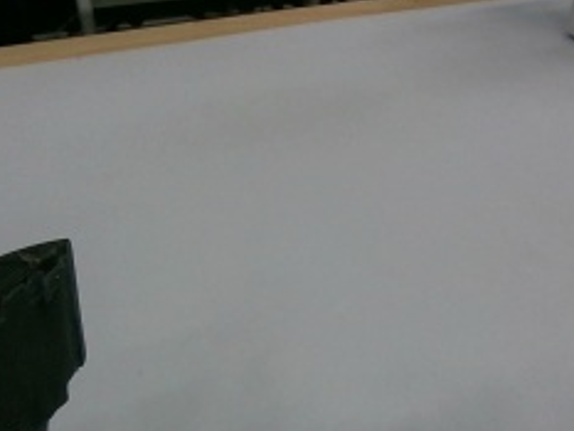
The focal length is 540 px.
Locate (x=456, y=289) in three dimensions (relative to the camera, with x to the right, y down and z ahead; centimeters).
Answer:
(7.1, 3.1, 21.9)

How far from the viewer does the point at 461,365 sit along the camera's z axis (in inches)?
7.43

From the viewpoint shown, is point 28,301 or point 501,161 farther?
point 501,161

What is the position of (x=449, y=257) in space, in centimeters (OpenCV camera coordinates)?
(7.2, 1.9, 23.5)

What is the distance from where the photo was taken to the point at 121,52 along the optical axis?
39.3cm

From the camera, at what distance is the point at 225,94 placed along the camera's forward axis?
0.347 m

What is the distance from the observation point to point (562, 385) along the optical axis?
184mm

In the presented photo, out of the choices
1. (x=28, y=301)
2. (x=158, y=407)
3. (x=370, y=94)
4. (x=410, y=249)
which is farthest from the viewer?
(x=370, y=94)

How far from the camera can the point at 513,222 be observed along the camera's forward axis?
0.840 feet

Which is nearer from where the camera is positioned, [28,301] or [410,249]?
[28,301]

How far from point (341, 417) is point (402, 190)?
135 millimetres

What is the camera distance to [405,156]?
30.0cm

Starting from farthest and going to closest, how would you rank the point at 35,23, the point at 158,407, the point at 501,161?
1. the point at 35,23
2. the point at 501,161
3. the point at 158,407

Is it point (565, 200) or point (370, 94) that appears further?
point (370, 94)

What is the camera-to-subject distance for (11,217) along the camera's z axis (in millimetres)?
242

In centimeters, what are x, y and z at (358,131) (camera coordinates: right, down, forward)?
(4.2, -4.9, 31.9)

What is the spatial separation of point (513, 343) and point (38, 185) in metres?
0.225

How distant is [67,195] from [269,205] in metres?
0.097

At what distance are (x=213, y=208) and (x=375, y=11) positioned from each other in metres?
0.385

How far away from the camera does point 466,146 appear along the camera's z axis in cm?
31.1

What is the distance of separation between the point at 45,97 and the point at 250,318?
221 mm

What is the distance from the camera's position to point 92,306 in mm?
203

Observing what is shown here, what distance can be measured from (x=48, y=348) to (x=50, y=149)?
0.236 meters
